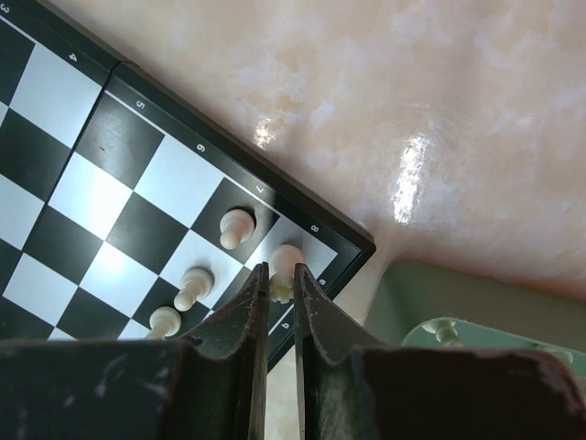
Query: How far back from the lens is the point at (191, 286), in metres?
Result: It's 0.168 m away.
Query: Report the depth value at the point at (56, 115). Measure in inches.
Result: That's 6.3 in.
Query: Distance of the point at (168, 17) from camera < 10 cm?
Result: No.
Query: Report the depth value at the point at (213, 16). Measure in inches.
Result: Its depth is about 6.2 in.
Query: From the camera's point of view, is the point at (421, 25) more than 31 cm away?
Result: No.
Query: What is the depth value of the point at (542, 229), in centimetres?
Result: Approximately 17.9 cm.
